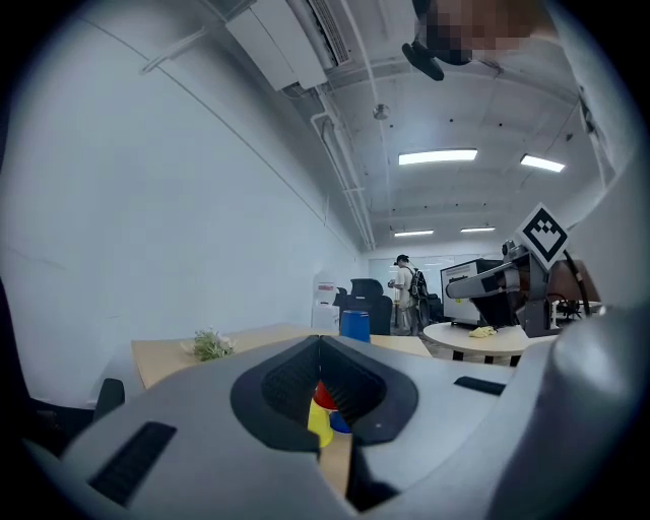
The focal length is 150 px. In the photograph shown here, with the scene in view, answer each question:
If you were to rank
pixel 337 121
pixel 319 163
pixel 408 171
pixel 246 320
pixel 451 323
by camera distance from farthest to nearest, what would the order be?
1. pixel 408 171
2. pixel 319 163
3. pixel 337 121
4. pixel 451 323
5. pixel 246 320

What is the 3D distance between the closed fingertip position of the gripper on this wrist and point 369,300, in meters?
1.276

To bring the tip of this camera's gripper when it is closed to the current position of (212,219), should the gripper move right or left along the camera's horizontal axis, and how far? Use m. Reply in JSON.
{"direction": "left", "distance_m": 0.668}

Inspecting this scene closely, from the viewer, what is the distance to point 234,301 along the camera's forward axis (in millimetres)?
903

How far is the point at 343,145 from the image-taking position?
163.5 centimetres

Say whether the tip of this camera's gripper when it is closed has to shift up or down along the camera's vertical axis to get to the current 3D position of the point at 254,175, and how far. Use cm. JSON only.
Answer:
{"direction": "up", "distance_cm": 75.3}

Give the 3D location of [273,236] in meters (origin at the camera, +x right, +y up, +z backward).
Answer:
(-0.437, 0.210, -1.329)

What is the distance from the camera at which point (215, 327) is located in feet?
2.459

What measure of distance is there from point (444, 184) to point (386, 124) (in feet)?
8.153

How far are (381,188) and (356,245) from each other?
197.9 centimetres

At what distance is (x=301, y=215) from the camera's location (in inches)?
71.39

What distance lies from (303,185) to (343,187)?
861 millimetres

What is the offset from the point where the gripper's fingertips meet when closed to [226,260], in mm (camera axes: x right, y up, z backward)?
(-613, 47, -771)

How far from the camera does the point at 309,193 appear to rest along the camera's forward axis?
6.716 feet

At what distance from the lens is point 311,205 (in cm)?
209.0

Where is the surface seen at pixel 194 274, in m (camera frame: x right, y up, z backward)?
(-0.683, -0.082, -0.677)

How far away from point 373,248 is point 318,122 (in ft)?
15.054

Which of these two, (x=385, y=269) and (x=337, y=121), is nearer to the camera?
(x=337, y=121)

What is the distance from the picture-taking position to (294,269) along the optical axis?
160.4cm

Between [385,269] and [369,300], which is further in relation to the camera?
[385,269]

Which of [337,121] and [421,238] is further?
[421,238]

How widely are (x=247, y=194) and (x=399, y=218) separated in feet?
16.690

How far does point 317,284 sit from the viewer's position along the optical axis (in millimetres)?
2021

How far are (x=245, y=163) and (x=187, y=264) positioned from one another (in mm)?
876

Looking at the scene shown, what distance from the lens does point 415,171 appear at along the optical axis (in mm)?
2978

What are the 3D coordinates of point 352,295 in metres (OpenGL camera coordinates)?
(0.291, -0.341, -1.429)

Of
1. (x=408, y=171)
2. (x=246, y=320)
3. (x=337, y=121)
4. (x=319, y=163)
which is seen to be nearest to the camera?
(x=246, y=320)
